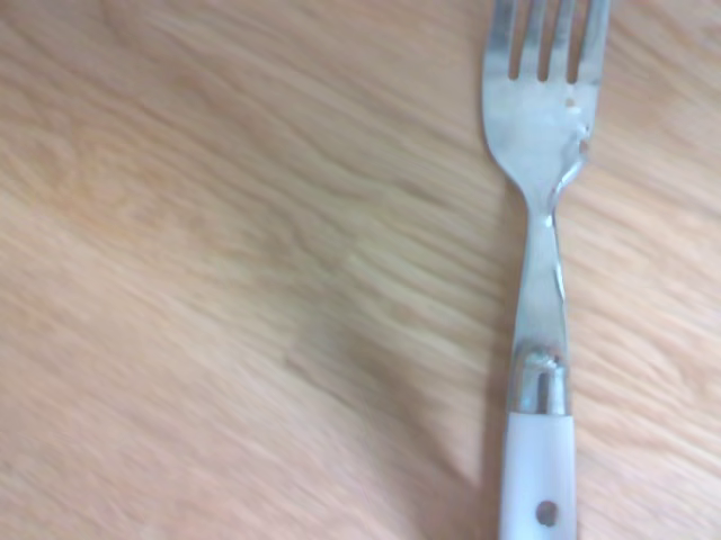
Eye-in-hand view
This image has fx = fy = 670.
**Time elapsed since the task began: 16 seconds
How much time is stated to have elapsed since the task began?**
16 seconds.

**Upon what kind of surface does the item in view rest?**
A light brown wood-grain surface.

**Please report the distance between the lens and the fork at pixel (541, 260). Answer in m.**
0.146m

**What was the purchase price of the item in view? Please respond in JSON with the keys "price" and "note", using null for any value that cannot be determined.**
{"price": null, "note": "The purchase price cannot be determined from the photo."}

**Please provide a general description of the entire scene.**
A metal fork with a white handle lies on the right side of a light brown wood-grain surface. The tips of its tines and the end of its handle extend beyond the frame. The rest of the surface is bare, and the image is somewhat blurry.

